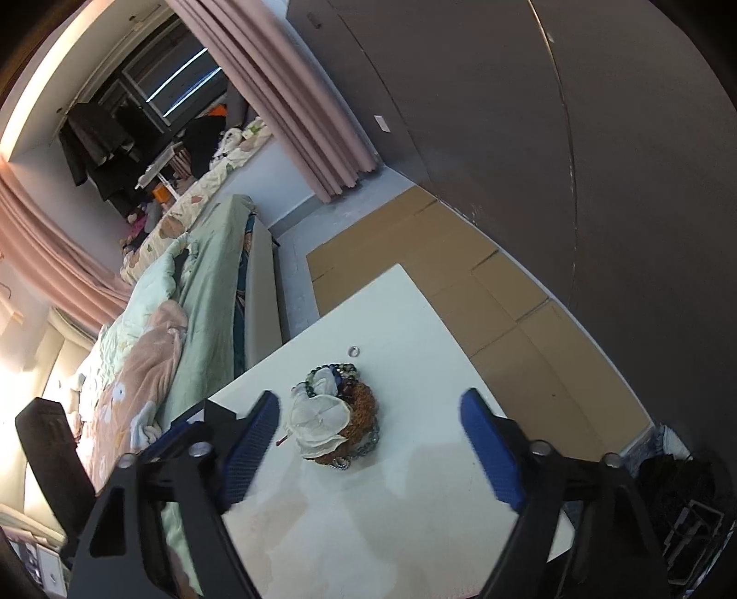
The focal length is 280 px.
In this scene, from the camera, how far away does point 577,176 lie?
1.135ft

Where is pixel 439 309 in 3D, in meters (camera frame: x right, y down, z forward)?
(0.220, -0.018, 0.859)

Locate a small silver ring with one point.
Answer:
[354,352]

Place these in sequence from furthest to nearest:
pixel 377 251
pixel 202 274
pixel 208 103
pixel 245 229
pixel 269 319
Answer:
pixel 208 103 → pixel 245 229 → pixel 377 251 → pixel 269 319 → pixel 202 274

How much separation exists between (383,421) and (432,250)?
2.827ft

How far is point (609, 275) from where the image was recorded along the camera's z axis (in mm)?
401

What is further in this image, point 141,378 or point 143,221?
point 143,221

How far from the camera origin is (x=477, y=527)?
0.543 feet

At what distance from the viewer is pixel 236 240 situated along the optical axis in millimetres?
1094

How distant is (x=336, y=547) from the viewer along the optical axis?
20.4cm

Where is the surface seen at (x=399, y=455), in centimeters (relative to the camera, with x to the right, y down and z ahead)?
(2.8, 12.7, 23.7)

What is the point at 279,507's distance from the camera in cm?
25.7

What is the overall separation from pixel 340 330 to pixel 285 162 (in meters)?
1.552

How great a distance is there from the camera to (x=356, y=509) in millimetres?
223

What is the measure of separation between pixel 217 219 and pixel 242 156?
0.479 m

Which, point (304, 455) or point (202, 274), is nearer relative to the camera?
point (304, 455)

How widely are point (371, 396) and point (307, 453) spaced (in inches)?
3.21

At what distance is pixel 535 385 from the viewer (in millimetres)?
587
